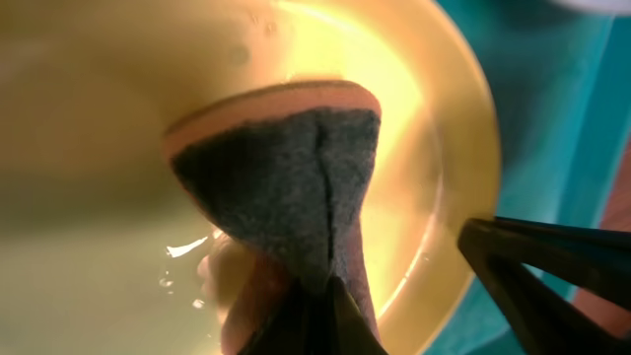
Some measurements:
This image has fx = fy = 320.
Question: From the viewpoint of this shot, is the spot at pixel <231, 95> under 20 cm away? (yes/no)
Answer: yes

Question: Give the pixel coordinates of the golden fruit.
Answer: I can't see the golden fruit here.

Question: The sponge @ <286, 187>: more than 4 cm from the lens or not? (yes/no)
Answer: yes

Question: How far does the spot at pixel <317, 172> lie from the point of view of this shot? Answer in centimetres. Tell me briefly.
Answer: Looks like 8.6 cm.

